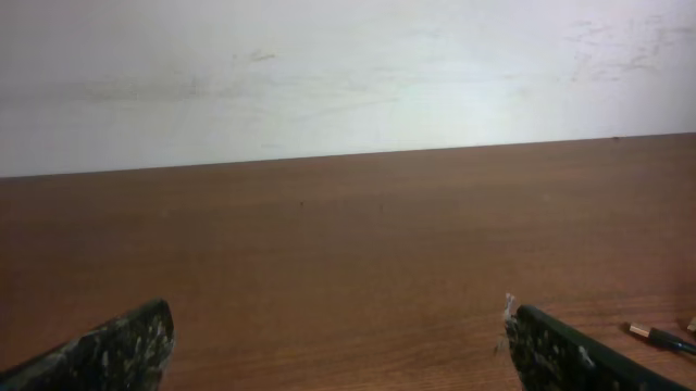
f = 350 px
Determine whether point (37, 164) is located at a distance greater than 0.2 meters from the camera. Reply YES or NO.
YES

i need the depth for point (546, 77)
Give it in meters. Leave out the unit.
0.620

Taking depth into account, what's the distance between point (246, 339) and point (600, 330) in meters? Leave out the unit.
0.302

